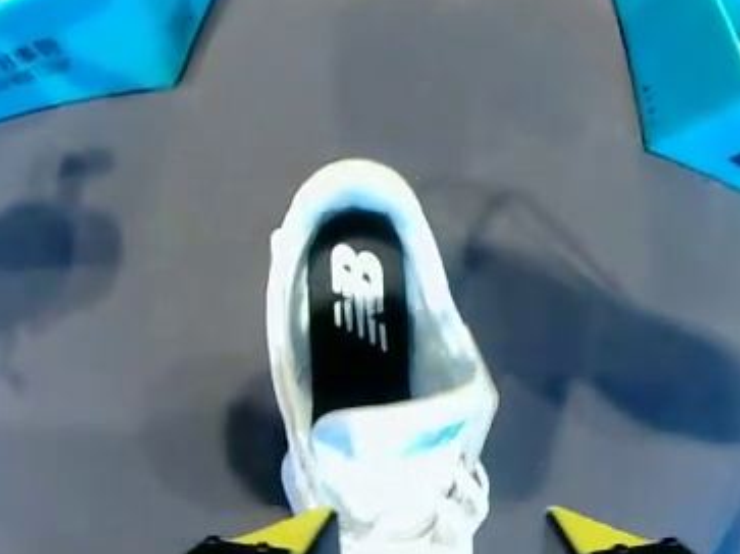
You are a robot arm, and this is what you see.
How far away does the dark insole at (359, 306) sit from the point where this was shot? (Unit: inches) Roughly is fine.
9
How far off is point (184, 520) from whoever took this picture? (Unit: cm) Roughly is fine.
25
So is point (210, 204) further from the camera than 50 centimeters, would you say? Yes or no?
no
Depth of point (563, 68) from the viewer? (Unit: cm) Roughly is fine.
34
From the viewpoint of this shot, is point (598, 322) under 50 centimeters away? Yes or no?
yes
